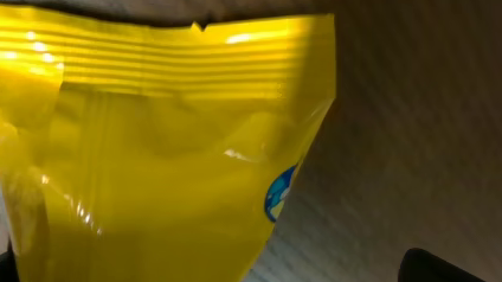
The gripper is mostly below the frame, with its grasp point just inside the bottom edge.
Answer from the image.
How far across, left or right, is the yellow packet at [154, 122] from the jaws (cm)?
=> 1.0 centimeters left, roughly.
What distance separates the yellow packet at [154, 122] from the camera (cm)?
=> Roughly 7.3 centimeters.
